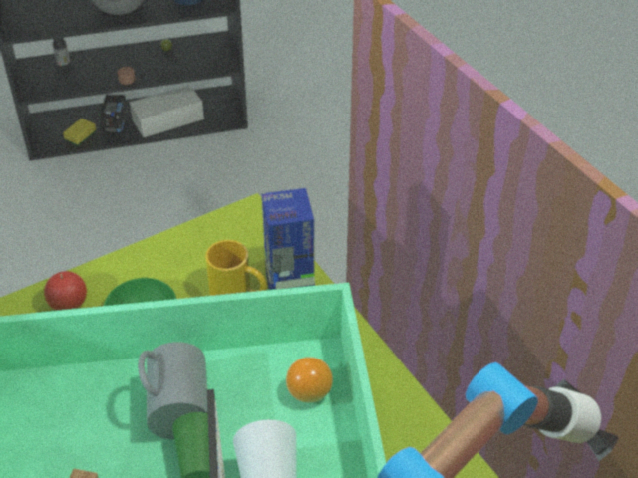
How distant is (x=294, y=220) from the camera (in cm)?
160.0

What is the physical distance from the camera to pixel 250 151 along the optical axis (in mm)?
3440

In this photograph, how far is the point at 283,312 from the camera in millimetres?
1617

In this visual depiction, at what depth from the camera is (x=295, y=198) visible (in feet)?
5.364

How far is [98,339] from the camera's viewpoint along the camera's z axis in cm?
160.5

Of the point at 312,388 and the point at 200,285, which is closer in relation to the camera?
the point at 312,388

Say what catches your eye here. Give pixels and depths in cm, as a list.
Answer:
- cup (192, 444): 146.0 cm
- mug (232, 277): 167.5 cm

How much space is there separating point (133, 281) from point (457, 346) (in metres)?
0.621

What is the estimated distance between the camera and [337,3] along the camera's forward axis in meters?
4.084

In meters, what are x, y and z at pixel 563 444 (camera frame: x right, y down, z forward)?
(0.411, 0.346, 1.725)

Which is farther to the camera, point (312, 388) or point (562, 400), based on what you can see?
point (312, 388)

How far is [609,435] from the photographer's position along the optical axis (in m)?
1.316

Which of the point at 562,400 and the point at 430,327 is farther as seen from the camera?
the point at 430,327

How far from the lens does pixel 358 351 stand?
1510 millimetres

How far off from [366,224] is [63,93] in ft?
5.136

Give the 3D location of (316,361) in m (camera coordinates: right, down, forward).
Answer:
(-0.004, 0.187, 1.557)

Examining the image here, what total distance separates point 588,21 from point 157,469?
3.043 meters

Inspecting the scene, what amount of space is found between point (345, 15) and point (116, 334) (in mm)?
2663
